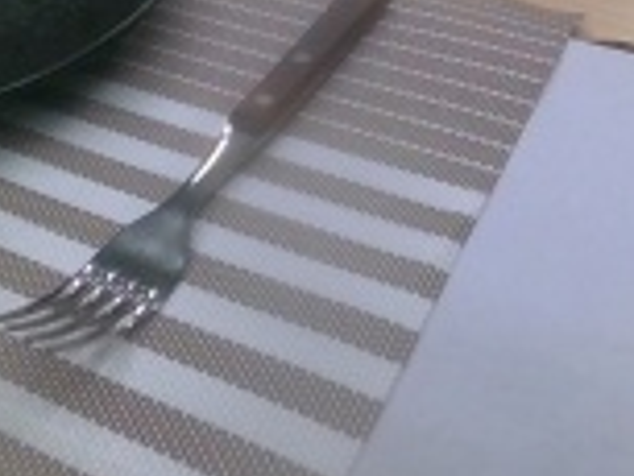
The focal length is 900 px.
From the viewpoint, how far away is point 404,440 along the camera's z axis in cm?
19.9

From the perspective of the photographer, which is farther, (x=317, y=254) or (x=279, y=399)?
(x=317, y=254)

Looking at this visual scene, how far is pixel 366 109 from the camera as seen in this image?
287 millimetres

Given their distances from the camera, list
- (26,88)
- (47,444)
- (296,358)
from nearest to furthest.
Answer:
(47,444), (296,358), (26,88)

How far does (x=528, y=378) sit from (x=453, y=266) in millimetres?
37

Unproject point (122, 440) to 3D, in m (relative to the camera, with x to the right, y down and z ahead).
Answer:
(-0.042, 0.043, 0.195)

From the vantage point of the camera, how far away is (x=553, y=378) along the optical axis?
0.212 meters

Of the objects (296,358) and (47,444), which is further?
(296,358)

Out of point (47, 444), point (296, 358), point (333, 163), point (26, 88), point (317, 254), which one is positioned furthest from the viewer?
point (26, 88)

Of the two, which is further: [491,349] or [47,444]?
[491,349]

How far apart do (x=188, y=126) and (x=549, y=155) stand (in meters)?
0.109

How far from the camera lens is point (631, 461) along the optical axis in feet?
0.650

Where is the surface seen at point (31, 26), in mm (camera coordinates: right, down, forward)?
(-99, -73, 298)

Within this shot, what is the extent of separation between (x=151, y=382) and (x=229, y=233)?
5.2 cm

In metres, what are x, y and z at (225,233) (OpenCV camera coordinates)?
(-0.025, -0.001, 0.242)

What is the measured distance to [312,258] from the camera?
0.237 m

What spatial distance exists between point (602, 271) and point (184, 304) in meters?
0.107

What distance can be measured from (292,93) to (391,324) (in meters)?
0.091

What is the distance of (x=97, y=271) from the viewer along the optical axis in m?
0.230

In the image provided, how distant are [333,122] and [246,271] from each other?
70mm

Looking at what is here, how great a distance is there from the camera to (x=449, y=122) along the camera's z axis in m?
0.283

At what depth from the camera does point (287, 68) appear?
0.944 ft

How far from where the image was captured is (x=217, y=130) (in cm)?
27.5
